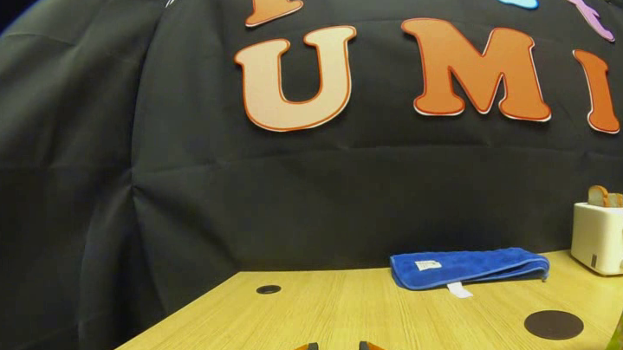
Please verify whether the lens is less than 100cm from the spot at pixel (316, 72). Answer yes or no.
yes
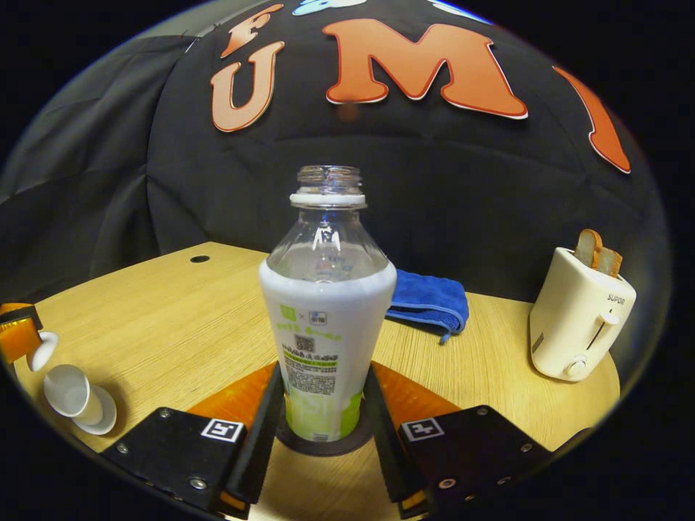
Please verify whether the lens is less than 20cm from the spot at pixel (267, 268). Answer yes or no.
yes
